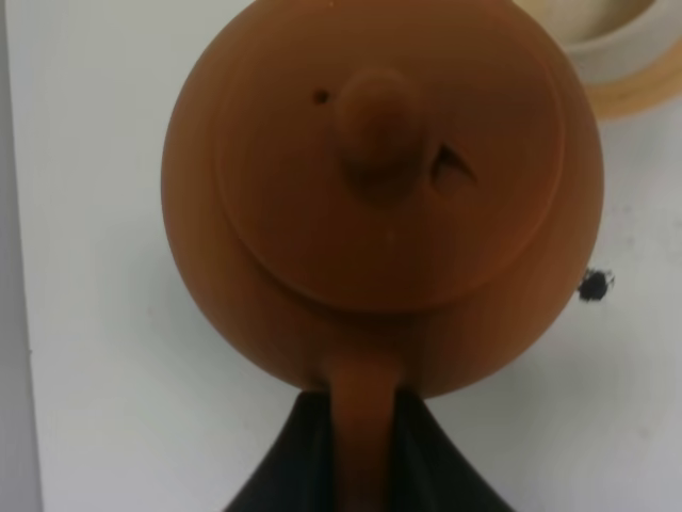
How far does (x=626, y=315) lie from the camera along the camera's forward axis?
0.200m

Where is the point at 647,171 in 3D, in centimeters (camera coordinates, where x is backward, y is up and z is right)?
(-19.6, 2.4, 9.2)

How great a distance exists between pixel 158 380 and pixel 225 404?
0.047 meters

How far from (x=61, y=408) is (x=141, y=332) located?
0.293 feet

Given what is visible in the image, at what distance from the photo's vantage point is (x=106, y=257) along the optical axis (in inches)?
13.96

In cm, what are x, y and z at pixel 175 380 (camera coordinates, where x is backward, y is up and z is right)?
(-32.2, -6.4, -8.2)

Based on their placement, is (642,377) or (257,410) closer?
(642,377)

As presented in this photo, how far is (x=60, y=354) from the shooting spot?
38.1cm

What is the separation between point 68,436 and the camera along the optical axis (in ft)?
1.235

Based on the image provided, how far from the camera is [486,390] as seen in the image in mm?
227

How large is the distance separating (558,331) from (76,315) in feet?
0.896

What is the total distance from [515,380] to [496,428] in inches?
0.75

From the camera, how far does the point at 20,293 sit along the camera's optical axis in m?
0.405

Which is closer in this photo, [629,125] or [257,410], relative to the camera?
[629,125]

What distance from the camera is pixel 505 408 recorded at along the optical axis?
0.224 metres

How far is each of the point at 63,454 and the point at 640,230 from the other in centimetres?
33.5

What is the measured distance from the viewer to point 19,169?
0.404m

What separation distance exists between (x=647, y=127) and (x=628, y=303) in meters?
0.053

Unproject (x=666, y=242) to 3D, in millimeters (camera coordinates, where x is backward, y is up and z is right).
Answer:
(-193, 2, 96)

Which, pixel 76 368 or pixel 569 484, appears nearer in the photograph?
pixel 569 484

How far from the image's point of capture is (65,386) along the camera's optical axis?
1.243 ft
